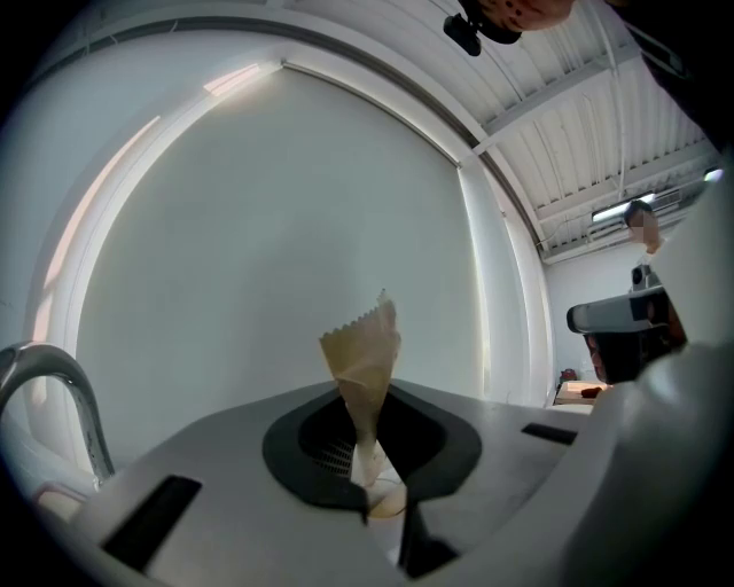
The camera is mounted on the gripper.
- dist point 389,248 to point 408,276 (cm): 13
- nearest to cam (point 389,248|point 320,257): point 320,257
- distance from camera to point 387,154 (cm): 75
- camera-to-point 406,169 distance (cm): 82
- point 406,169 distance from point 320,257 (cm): 77
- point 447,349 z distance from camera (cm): 68
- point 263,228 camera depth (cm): 37
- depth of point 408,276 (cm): 62
